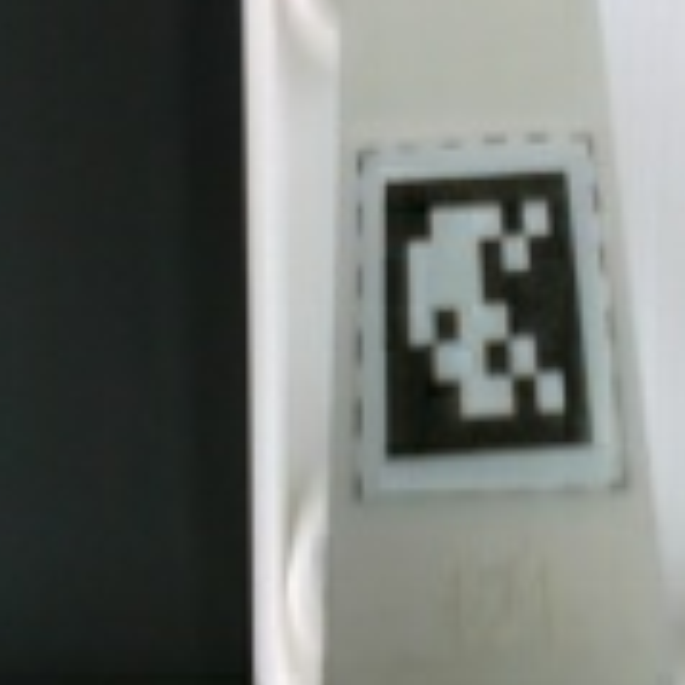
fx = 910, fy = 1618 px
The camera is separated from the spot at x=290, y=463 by 270 mm.
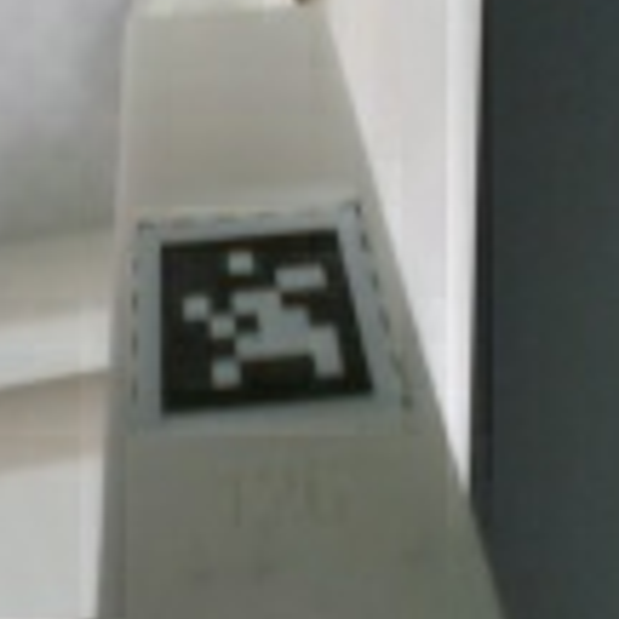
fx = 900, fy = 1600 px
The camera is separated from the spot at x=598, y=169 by 202 mm.
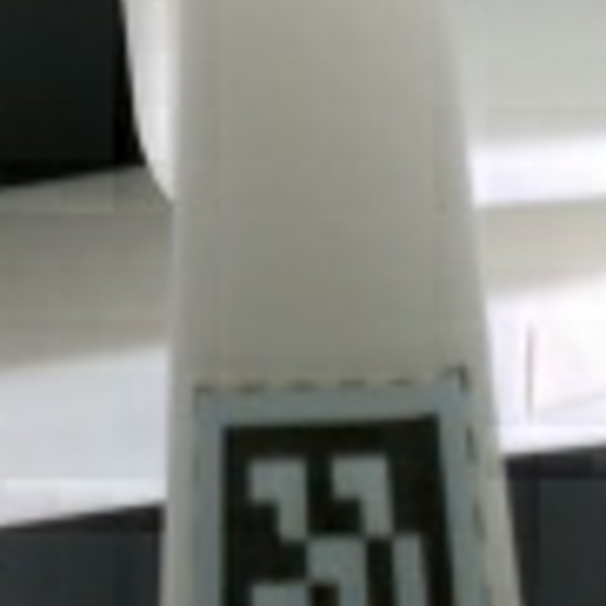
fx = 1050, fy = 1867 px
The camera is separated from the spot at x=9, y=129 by 194 mm.
